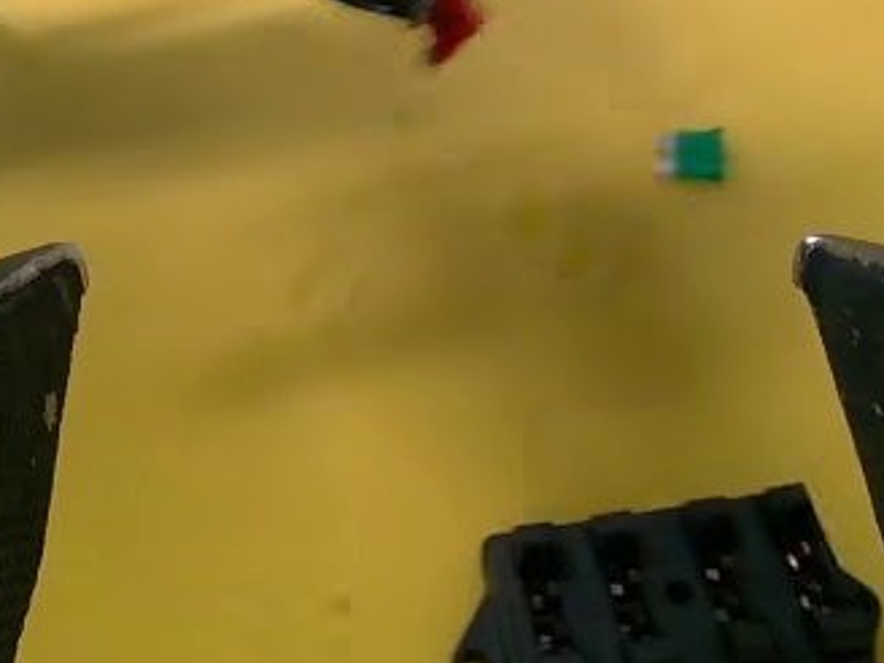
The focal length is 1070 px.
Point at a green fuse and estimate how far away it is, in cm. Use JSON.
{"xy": [688, 154], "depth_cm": 30.5}
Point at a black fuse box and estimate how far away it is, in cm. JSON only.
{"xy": [688, 648], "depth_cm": 18.6}
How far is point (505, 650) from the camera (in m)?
0.20
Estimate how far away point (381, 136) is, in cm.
32.3
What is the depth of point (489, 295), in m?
0.28
